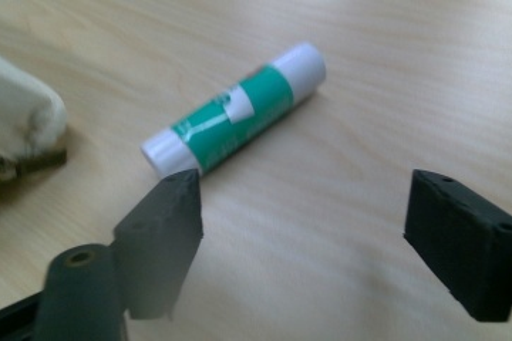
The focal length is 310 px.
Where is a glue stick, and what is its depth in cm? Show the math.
Position in the image: (202, 138)
Opposite edges: (224, 92), (252, 136)
Size in the image = √((252 − 224)² + (136 − 92)²) = 52 px
Physical size ≈ 2.4 cm
Depth = focal length × physical size / size in the image = 310 × 2.4 / 52 = 14.3 cm
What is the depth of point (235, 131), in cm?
14.1
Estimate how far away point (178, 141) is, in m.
0.130
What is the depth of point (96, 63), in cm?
19.4
